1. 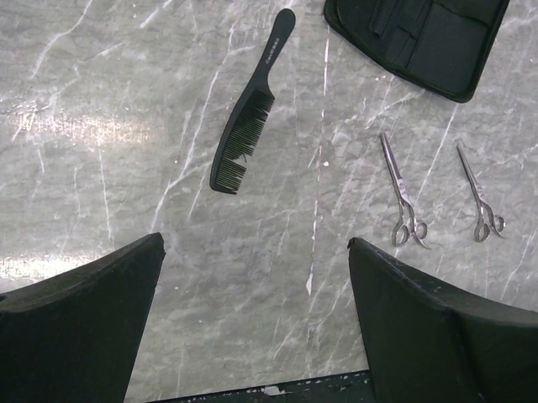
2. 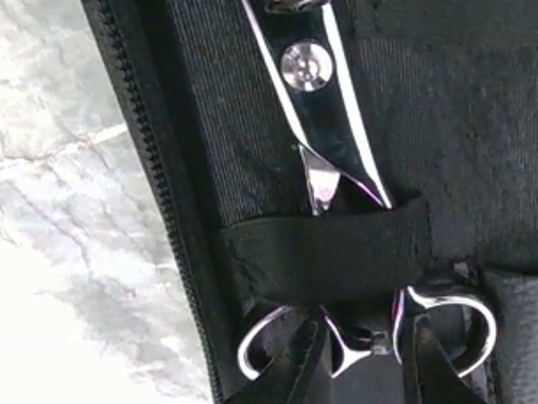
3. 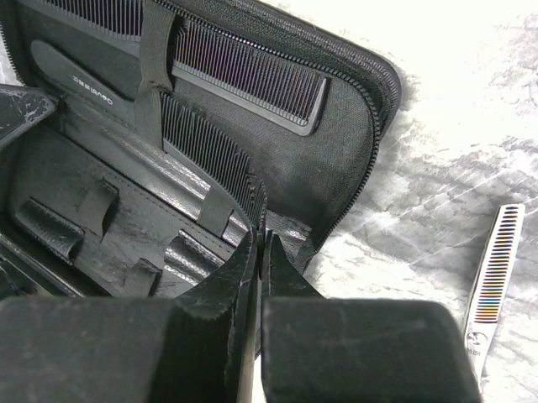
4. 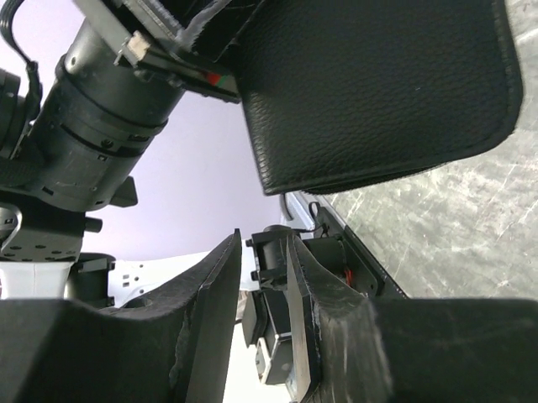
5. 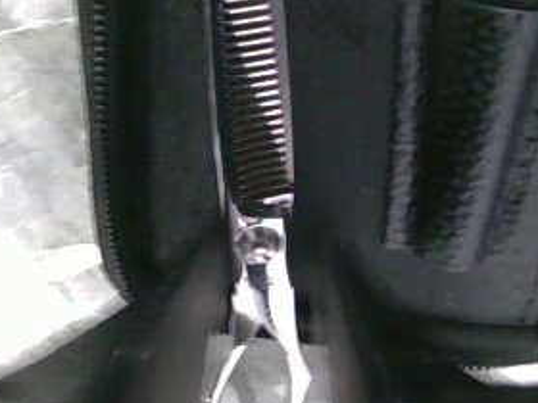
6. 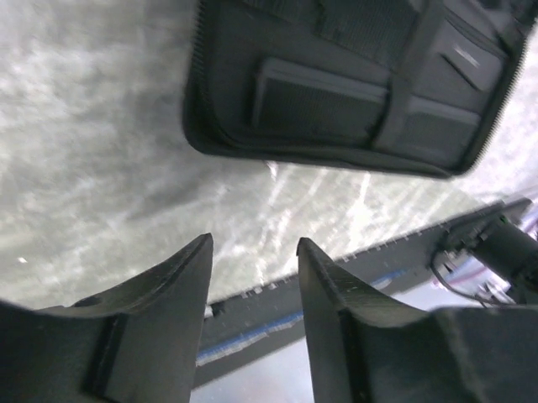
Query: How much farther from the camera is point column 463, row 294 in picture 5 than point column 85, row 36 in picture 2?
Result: 39 mm.
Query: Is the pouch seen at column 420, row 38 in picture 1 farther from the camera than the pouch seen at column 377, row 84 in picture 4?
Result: Yes.
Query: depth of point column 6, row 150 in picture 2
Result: Roughly 134 mm.
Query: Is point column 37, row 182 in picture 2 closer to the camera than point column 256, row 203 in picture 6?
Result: Yes.
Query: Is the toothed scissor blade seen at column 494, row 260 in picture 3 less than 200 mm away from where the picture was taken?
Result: Yes.
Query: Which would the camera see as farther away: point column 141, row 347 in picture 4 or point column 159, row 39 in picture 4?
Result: Point column 159, row 39 in picture 4.
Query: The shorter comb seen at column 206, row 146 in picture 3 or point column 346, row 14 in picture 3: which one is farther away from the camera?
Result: The shorter comb seen at column 206, row 146 in picture 3.
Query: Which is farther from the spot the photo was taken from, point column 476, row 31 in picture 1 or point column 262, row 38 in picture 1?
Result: Point column 476, row 31 in picture 1.
